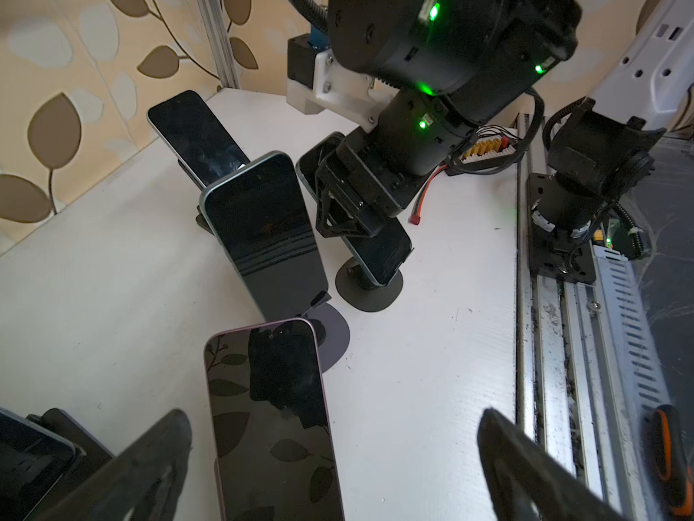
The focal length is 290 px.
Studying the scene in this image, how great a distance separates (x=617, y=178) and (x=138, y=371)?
552 millimetres

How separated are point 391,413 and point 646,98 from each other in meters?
0.368

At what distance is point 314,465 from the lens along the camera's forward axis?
176 mm

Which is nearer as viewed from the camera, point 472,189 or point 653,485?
point 653,485

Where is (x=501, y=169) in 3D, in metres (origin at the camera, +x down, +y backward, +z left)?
(-0.143, -0.498, -0.258)

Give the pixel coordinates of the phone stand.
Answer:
(369,293)

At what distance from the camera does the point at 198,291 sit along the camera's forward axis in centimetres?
36.6

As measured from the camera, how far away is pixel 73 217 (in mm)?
455

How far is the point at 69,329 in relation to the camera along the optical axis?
1.104ft

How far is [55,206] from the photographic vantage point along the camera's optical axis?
0.482 meters

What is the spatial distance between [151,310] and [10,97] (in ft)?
1.251

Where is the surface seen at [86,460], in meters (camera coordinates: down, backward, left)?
(0.170, -0.253, 0.237)

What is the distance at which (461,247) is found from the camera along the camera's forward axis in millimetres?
405

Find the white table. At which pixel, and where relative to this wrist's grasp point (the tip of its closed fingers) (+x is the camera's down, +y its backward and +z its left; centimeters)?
(437, 360), offset (4.9, -21.7, -9.9)

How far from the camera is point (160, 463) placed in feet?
0.256

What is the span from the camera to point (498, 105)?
0.176 m

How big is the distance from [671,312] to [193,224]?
617mm

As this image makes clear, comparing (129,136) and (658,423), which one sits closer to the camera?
(658,423)

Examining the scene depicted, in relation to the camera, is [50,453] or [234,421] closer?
[234,421]
